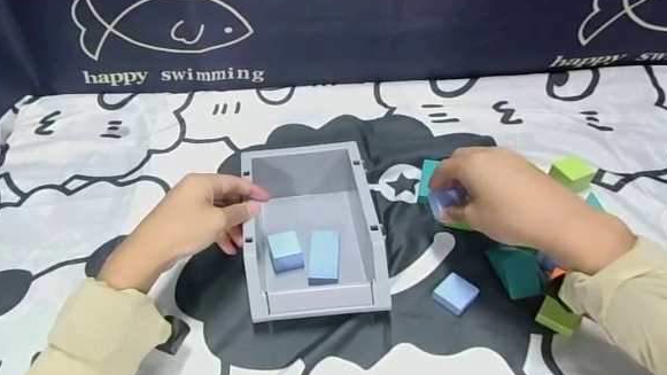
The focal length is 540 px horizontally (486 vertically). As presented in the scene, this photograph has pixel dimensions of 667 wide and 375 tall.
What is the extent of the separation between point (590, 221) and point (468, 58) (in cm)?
37.1

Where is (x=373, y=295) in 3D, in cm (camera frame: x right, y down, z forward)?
(3.3, 10.2, 49.3)

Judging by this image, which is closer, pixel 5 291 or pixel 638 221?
pixel 5 291

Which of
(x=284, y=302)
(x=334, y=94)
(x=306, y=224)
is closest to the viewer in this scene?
(x=284, y=302)

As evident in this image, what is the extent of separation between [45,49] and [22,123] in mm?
121

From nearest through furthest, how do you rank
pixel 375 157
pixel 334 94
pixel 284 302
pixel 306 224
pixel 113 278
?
pixel 113 278
pixel 284 302
pixel 306 224
pixel 375 157
pixel 334 94

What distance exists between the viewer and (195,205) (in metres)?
0.45

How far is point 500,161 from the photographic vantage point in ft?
1.45

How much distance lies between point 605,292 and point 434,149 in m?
0.31

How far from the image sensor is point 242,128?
2.291ft

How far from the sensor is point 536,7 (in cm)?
64.5

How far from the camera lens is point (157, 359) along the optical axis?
19.20 inches

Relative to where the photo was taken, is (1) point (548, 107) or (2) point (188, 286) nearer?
(2) point (188, 286)

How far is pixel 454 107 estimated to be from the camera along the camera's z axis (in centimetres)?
71.5

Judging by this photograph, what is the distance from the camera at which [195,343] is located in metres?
0.50

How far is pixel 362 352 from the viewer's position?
1.626 ft

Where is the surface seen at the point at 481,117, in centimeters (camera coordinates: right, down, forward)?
(18.5, -10.0, 70.0)

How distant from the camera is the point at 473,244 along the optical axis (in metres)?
0.57

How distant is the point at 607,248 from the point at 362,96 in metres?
0.41

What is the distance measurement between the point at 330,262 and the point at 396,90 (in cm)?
31.2

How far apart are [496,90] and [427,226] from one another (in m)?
0.27

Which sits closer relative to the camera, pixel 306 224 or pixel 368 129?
pixel 306 224

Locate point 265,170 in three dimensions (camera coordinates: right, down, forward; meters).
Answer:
(-0.073, -0.020, 0.575)
